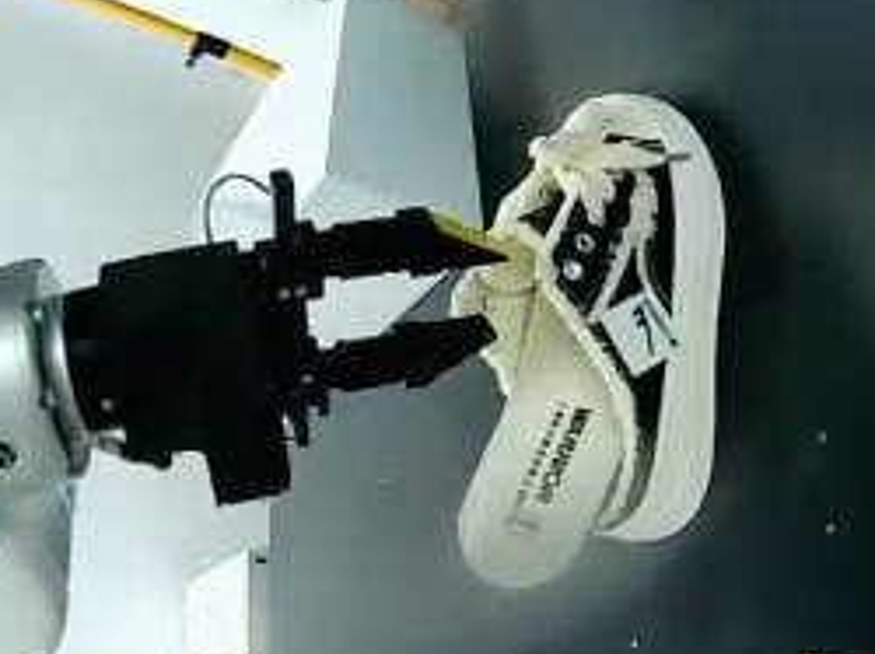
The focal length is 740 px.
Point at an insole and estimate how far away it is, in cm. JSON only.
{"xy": [544, 477], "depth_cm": 33.8}
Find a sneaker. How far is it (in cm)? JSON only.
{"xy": [600, 302], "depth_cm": 33.9}
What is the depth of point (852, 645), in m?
0.279
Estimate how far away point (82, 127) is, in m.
1.516
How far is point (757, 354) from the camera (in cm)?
35.0
